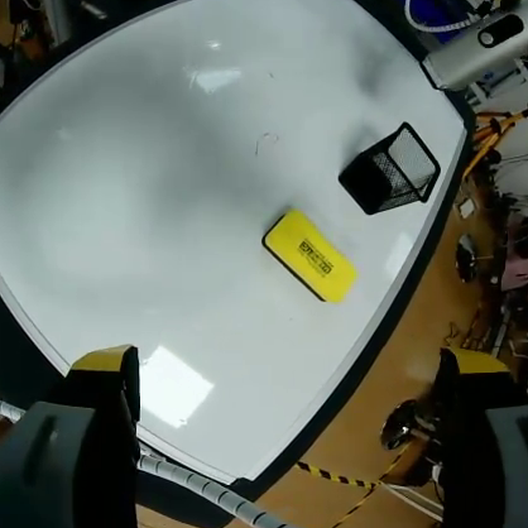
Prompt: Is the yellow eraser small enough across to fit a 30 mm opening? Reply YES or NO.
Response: NO

